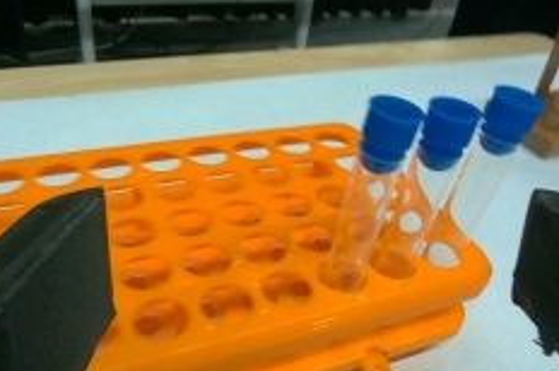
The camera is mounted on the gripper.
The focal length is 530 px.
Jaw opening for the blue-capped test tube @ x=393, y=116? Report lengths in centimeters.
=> 1.4 centimeters.
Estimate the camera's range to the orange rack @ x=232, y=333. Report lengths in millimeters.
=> 167 millimeters.
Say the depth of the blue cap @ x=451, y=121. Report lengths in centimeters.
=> 15.6 centimeters.
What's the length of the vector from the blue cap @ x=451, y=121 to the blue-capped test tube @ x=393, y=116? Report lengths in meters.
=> 0.021 meters.
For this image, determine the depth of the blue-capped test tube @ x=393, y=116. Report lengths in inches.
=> 5.8 inches.
